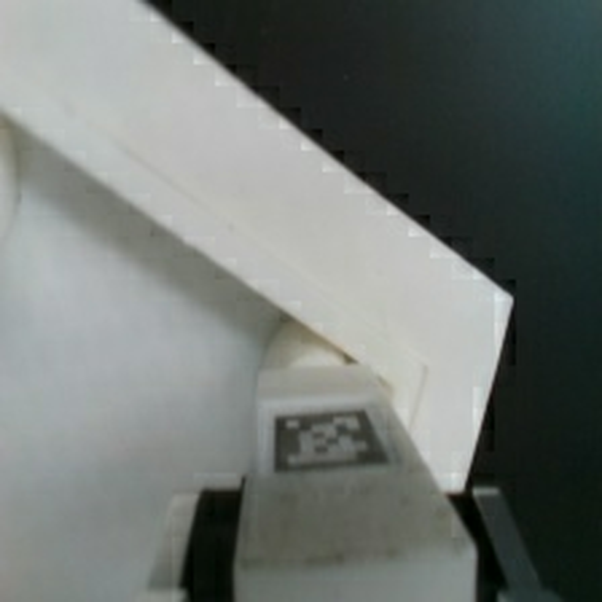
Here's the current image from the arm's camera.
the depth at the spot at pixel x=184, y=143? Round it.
11 cm
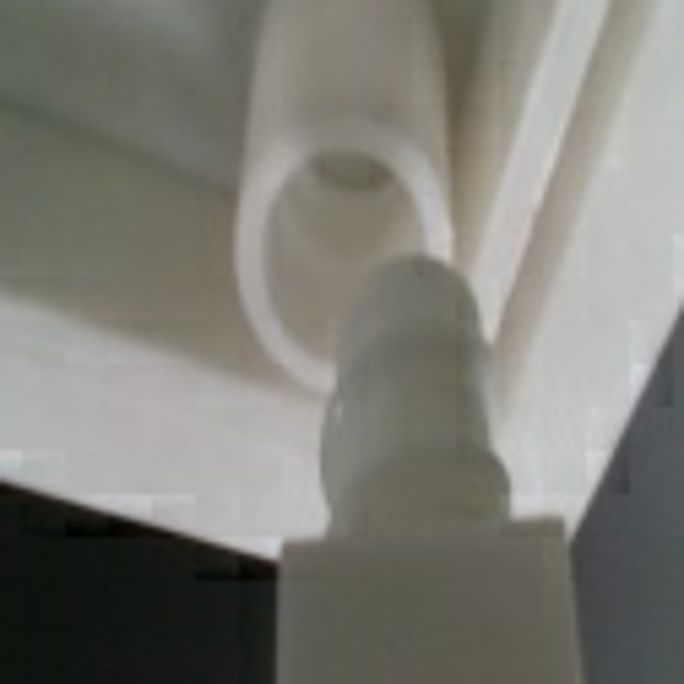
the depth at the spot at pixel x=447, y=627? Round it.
8 cm
